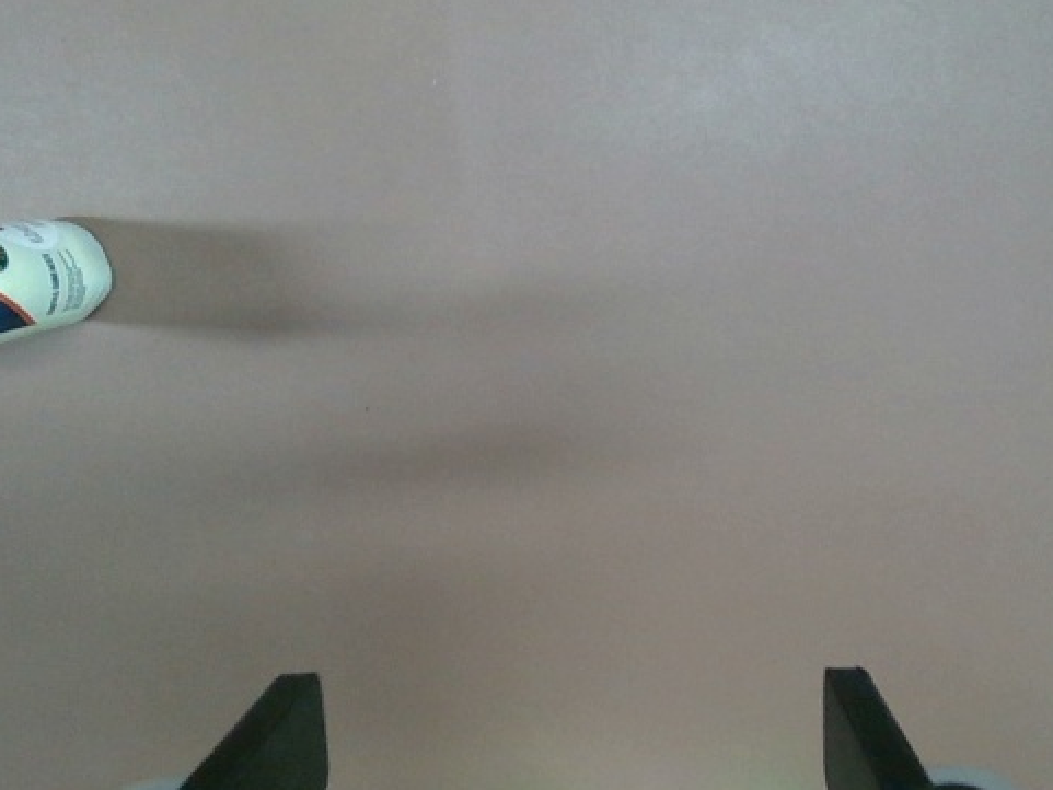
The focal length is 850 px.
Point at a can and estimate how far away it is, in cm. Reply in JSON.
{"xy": [16, 279], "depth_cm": 49.6}
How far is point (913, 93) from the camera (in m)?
0.573
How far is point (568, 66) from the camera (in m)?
0.567
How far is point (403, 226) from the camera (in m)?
0.592
